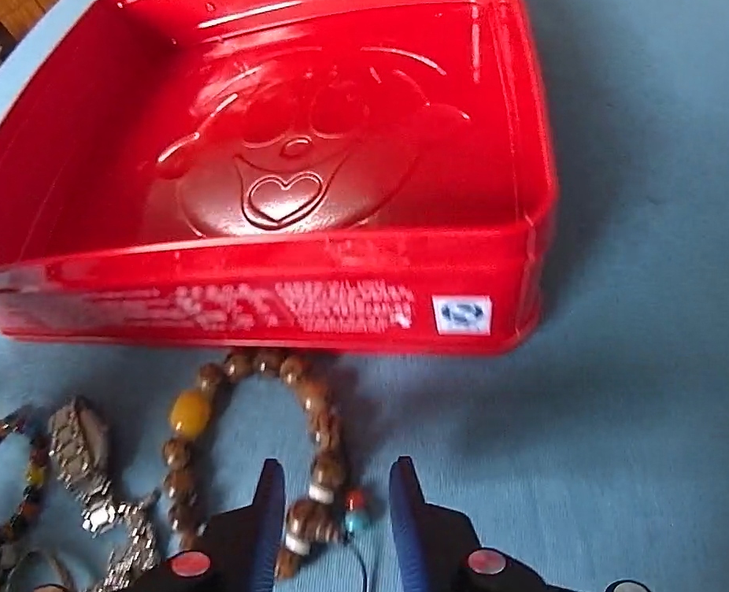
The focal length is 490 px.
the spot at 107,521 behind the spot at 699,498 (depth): 3 centimetres
